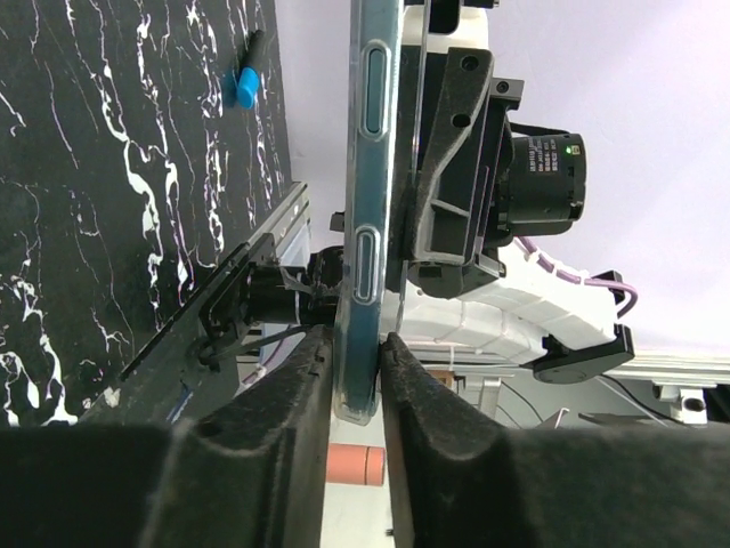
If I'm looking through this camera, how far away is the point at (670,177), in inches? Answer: 27.2
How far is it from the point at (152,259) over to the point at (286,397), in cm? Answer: 29.6
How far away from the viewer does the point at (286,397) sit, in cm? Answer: 9.0
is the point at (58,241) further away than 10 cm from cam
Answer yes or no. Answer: Yes
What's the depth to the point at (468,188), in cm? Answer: 23.5
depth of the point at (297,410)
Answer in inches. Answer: 3.3
